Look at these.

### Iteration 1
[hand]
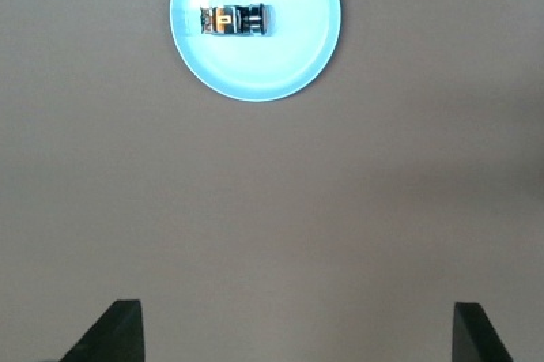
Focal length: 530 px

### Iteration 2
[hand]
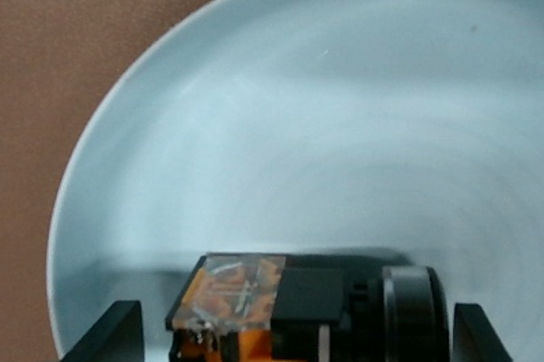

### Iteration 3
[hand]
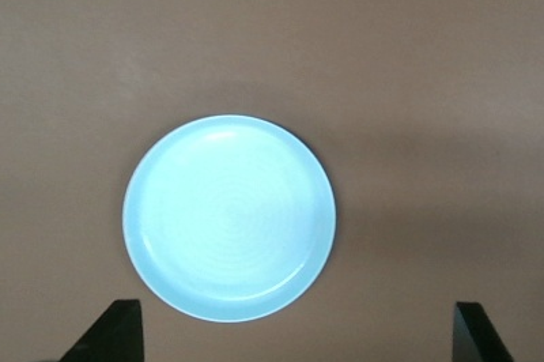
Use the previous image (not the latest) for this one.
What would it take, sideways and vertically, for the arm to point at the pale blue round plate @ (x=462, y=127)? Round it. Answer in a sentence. The in-plane displacement between the gripper axis and the pale blue round plate @ (x=462, y=127) amounts to 5 cm right and 7 cm up.
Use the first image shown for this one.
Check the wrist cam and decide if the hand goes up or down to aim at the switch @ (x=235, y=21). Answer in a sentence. In the camera picture, the vertical way to aim at the switch @ (x=235, y=21) is up.
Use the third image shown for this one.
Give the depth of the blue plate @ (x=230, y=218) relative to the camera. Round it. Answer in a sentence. From where the picture was taken, the blue plate @ (x=230, y=218) is about 48 cm away.
